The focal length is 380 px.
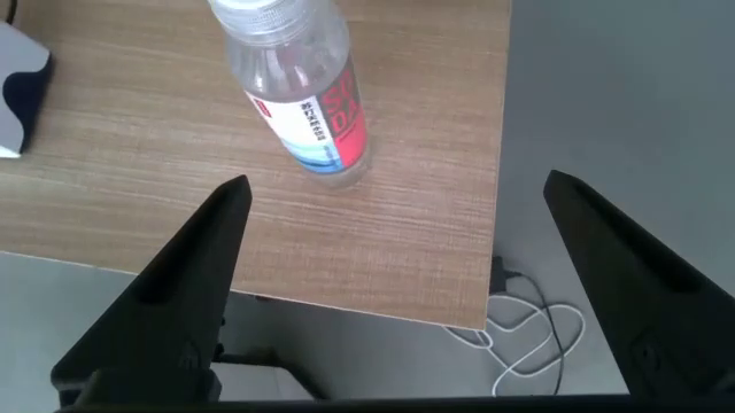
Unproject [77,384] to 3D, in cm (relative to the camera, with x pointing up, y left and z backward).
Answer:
(-2.9, 4.7, -6.1)

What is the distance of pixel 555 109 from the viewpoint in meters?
1.11

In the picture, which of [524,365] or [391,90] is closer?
[391,90]

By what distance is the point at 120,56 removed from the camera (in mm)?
360

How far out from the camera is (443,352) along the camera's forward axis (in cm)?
95.1

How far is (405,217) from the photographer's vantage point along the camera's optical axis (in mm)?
301

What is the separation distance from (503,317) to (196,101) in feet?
2.92

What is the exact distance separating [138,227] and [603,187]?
112.2cm

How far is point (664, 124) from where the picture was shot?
107.5 cm

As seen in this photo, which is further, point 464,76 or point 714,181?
point 714,181

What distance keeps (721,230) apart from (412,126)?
113.7 centimetres

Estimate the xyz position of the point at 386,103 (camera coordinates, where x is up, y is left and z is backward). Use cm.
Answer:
(8.9, -1.8, -32.7)

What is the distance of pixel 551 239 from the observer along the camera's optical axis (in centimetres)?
101.2

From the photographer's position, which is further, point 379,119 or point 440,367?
point 440,367

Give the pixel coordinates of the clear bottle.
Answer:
(306,85)

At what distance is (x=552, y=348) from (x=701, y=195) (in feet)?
1.95

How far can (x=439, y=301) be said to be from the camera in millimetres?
286

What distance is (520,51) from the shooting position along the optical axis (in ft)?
3.81
